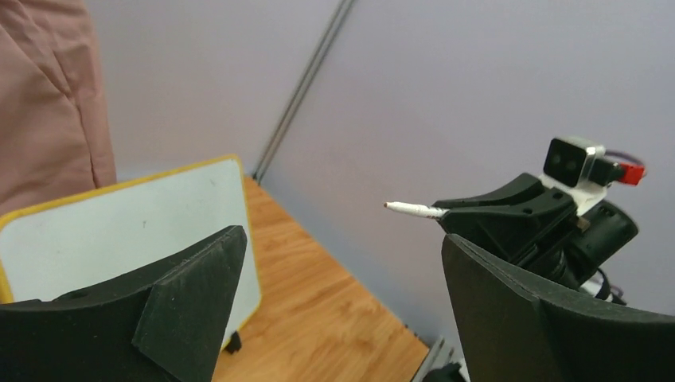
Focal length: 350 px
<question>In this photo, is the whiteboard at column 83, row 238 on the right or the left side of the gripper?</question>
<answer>Left.</answer>
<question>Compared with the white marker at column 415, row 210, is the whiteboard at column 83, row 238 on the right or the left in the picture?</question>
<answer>Left.</answer>
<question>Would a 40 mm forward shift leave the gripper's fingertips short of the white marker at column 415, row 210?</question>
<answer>Yes.</answer>
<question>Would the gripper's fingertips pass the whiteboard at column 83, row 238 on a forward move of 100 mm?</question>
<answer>Yes.</answer>
